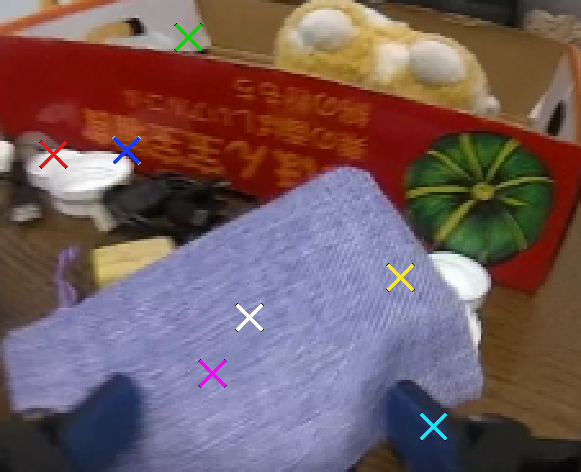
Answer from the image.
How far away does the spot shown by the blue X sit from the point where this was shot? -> 279 mm
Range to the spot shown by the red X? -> 283 mm
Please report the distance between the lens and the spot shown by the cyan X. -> 103 mm
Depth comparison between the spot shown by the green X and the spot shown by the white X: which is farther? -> The spot shown by the green X
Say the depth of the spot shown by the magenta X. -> 149 mm
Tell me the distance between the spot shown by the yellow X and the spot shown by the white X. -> 47 mm
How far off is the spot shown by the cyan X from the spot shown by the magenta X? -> 68 mm
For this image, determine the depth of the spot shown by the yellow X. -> 167 mm
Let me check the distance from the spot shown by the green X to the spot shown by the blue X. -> 222 mm
